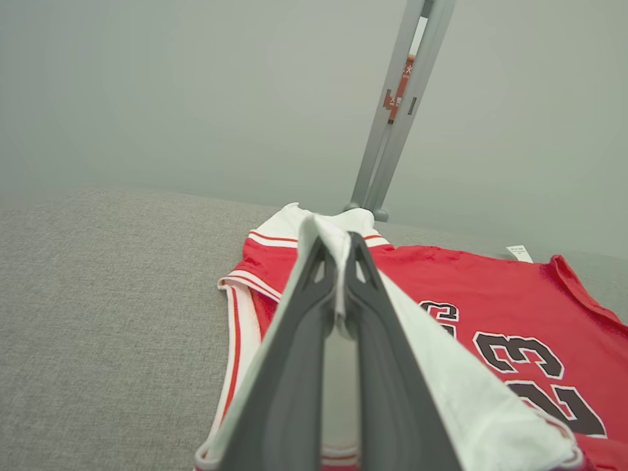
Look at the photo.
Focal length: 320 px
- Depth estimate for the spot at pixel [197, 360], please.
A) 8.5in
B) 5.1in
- A
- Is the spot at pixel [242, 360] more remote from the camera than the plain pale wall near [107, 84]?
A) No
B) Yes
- A
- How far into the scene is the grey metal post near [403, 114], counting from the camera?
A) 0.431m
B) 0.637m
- B
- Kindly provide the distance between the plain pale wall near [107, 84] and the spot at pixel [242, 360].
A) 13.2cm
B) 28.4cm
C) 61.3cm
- C
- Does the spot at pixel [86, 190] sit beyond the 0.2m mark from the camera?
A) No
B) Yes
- B
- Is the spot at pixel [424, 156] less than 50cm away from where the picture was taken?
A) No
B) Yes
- A
